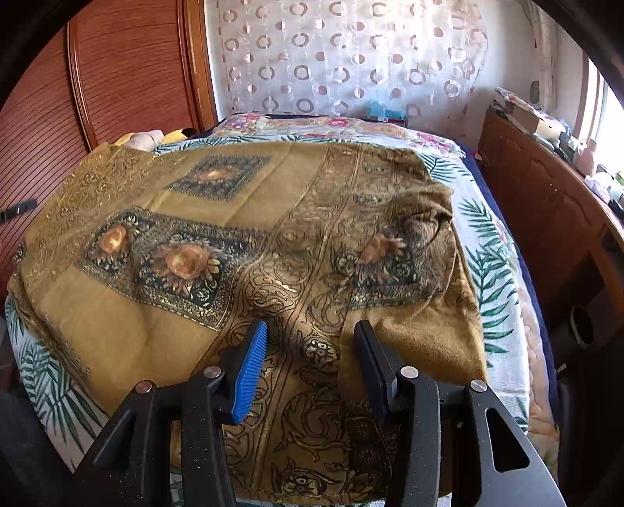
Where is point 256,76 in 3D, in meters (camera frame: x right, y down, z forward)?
(-0.475, -1.627, 1.560)

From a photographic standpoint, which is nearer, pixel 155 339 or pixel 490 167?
pixel 155 339

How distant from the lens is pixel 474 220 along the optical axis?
0.669 feet

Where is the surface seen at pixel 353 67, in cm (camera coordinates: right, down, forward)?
(31.7, -154.0, 137.9)

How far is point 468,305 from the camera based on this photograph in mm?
124

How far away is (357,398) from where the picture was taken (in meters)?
0.100

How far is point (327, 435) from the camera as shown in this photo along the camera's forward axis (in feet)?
0.305

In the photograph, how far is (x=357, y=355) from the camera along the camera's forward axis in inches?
4.05

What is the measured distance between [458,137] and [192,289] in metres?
2.181

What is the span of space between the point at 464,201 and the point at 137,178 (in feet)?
1.494

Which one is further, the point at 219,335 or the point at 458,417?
the point at 219,335

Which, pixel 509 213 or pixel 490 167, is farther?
pixel 490 167

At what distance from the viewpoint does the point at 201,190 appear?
239 millimetres

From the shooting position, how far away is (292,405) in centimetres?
10.2

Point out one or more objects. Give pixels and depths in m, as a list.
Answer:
- mustard cloth (241,241): 0.178 m

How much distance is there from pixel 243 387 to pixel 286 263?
9.9 cm

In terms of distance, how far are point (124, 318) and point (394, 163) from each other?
0.983ft

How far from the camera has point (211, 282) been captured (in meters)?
0.148
